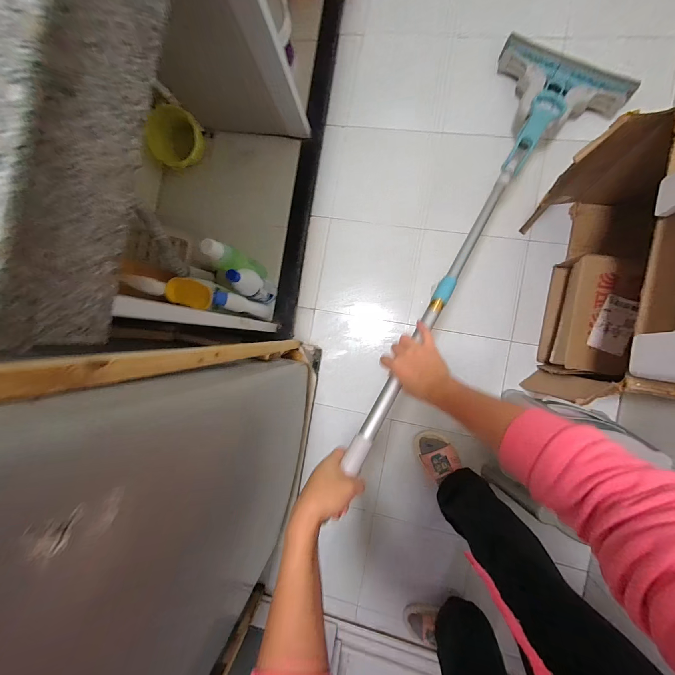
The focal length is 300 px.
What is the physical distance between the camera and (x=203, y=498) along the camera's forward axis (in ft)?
1.56

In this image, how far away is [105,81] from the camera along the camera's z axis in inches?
10.84

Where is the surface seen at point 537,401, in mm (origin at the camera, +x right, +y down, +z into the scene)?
(499, 160, 753)

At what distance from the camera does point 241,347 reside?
1.831 feet

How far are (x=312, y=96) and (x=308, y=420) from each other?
102.3 centimetres

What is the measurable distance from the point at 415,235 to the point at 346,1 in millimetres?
779

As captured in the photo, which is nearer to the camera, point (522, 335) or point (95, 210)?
point (95, 210)

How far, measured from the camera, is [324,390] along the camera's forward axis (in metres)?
0.97

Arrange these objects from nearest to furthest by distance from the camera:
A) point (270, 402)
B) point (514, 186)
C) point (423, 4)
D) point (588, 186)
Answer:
point (270, 402) → point (588, 186) → point (514, 186) → point (423, 4)

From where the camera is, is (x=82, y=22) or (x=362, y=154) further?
(x=362, y=154)

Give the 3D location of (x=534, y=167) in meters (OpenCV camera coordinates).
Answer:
(0.574, -0.493, 0.877)

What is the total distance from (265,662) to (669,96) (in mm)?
1473

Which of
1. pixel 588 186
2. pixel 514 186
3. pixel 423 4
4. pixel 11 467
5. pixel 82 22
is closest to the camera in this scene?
pixel 11 467

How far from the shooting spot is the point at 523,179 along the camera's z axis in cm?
88.6

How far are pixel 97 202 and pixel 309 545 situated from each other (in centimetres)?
41.4

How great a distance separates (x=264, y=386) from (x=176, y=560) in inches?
11.99

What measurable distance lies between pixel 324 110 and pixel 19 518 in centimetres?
115.7

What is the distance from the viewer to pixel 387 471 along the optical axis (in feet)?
3.06

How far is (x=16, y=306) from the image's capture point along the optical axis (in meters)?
0.23

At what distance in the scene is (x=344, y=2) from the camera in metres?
0.95

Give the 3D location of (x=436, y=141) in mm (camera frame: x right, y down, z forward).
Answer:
(302, -595, 917)

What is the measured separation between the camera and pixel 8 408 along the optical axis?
202mm

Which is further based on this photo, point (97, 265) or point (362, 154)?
point (362, 154)
